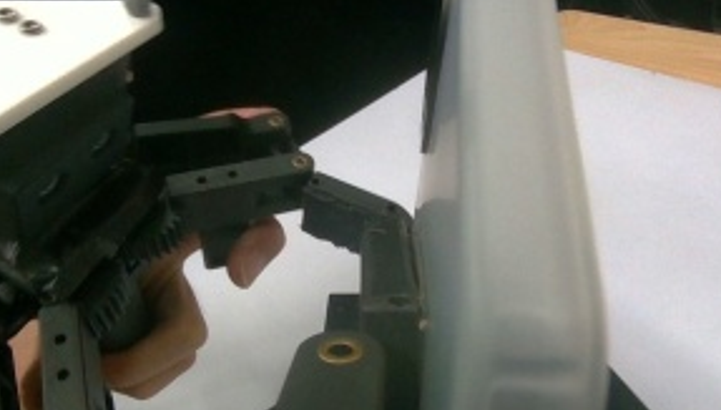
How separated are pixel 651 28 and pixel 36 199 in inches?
21.58

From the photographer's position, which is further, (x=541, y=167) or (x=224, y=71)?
(x=224, y=71)

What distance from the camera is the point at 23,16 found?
14.2 centimetres

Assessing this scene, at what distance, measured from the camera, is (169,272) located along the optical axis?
20.8 centimetres

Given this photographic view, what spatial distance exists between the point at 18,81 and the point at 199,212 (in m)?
0.065

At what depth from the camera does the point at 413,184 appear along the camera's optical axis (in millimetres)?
433

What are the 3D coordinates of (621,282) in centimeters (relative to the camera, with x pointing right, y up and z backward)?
(14.4, -4.3, -29.8)

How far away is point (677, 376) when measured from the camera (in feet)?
0.815

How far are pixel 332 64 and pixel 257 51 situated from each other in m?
0.188

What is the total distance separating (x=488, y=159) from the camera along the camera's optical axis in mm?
60

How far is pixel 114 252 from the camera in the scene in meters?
0.159

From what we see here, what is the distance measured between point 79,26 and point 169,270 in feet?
0.318

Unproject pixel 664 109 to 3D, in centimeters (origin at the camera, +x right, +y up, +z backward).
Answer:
(22.1, 6.9, -39.9)

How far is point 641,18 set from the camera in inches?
55.49

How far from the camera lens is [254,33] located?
3.386 ft

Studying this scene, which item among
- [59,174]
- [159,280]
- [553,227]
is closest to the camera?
[553,227]

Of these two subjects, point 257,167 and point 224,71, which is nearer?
point 257,167

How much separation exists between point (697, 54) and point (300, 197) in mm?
436

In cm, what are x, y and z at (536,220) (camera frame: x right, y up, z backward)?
(1.8, -0.2, -5.5)

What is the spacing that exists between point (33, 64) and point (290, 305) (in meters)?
0.268

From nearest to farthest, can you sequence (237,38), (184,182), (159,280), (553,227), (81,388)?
(553,227)
(81,388)
(184,182)
(159,280)
(237,38)

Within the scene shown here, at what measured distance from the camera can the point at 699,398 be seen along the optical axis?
237 millimetres
